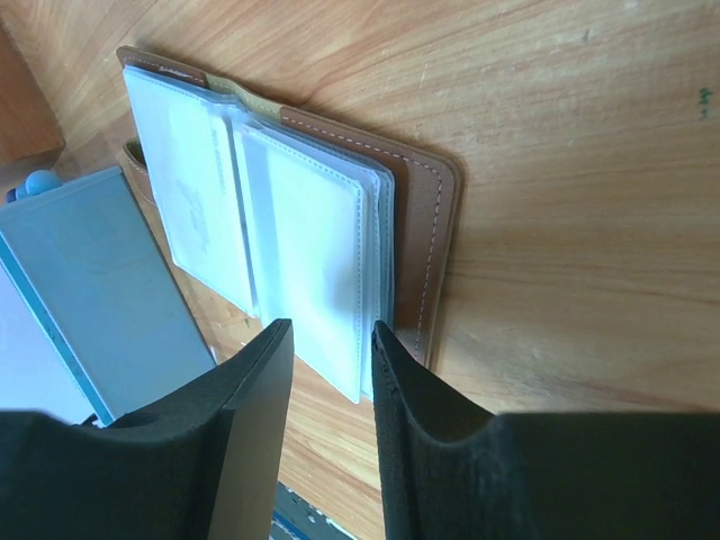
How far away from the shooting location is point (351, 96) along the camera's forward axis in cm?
12.4

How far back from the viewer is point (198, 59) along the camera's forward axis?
0.545ft

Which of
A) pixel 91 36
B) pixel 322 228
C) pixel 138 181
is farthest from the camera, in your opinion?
pixel 138 181

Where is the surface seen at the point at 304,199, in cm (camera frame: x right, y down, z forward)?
(-1.6, -2.0, 13.7)

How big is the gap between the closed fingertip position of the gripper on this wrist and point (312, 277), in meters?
0.019

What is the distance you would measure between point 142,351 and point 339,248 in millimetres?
215

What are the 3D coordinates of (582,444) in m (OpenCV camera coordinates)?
(0.015, 0.012, 0.032)

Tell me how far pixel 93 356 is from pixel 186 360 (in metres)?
0.058

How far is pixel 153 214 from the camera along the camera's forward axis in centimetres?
28.5

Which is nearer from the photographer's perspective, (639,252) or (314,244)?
(639,252)

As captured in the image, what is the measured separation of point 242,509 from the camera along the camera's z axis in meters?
0.081

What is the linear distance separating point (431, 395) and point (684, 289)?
1.96 inches

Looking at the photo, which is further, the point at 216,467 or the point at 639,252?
the point at 639,252

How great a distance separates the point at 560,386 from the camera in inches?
4.74

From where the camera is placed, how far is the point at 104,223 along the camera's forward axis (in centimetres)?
27.9

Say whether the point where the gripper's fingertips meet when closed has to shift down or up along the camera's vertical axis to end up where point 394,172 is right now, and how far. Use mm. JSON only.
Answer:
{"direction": "up", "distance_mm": 43}

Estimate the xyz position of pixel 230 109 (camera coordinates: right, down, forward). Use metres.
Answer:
(-0.040, -0.049, 0.147)

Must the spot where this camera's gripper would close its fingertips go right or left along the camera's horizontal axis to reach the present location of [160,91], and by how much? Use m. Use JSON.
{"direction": "left", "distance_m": 0.060}

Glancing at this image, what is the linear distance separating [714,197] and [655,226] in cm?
1.0

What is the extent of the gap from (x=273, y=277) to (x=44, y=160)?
29.5cm

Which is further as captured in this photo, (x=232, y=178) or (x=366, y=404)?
(x=366, y=404)

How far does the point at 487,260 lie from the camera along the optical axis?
118mm

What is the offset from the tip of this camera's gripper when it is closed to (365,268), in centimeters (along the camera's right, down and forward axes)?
(1.1, -1.9, -1.6)

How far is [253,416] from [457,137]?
72 millimetres

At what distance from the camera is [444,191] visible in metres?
0.113

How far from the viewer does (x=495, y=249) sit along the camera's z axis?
0.115m

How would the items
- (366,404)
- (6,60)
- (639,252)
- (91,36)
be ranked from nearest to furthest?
(639,252) → (366,404) → (91,36) → (6,60)
